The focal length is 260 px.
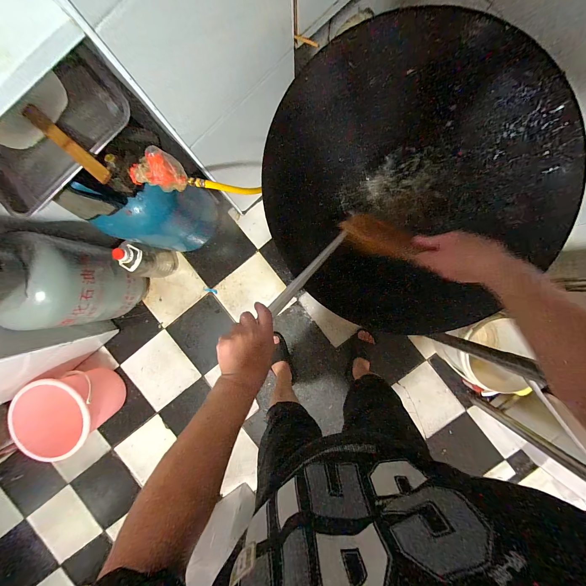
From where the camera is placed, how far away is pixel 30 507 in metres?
1.44

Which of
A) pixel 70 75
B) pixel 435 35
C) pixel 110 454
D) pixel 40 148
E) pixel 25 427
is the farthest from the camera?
pixel 110 454

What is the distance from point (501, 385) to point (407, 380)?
1.156 ft

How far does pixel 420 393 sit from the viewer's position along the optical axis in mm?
1229

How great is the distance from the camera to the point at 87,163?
1.741 ft

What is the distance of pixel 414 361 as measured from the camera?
1215mm

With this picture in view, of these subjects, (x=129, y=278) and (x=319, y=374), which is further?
(x=319, y=374)

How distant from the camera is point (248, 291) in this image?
4.116 feet

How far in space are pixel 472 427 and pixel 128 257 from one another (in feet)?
5.38

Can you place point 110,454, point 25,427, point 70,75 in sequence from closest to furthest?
point 70,75 → point 25,427 → point 110,454

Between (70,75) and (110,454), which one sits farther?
(110,454)

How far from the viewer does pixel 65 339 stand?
1092 mm

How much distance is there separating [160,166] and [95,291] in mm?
635

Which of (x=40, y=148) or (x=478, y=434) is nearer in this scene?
(x=40, y=148)

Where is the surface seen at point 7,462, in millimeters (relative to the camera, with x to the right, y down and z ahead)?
(-1467, 869, 1355)

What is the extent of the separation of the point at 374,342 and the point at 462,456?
0.64m

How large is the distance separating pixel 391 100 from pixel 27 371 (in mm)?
1490

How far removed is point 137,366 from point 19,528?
108.1 cm

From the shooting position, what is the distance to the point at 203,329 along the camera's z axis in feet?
4.32

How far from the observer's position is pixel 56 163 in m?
0.65

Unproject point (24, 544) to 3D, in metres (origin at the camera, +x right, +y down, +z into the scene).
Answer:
(-1.375, 1.289, 1.348)

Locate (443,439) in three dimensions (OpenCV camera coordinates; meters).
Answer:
(0.694, 0.674, 1.215)

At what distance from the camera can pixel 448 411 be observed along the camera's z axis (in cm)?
120.9
